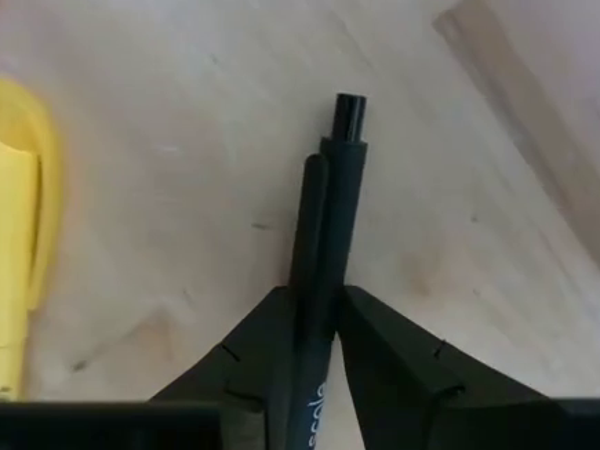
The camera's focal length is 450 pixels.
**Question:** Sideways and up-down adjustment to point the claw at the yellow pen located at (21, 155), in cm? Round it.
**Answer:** Left by 6cm, up by 4cm.

